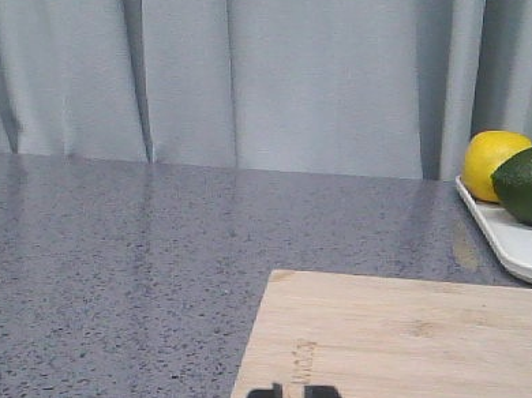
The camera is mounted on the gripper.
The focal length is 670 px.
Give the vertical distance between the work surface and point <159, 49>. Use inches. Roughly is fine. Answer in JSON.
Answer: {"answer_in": 4}
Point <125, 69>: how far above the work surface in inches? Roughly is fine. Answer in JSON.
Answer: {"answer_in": 4}
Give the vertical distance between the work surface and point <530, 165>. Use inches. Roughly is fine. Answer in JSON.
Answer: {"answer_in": 2}
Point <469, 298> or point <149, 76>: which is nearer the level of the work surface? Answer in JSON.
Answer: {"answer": "point <469, 298>"}
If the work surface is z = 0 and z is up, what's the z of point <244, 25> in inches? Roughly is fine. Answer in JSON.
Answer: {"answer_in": 5}
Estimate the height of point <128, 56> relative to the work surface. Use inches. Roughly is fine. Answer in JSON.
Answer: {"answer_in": 4}
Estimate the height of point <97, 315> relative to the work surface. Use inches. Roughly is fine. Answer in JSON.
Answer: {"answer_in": 0}
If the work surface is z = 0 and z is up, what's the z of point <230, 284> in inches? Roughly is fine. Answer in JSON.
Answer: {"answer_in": 0}
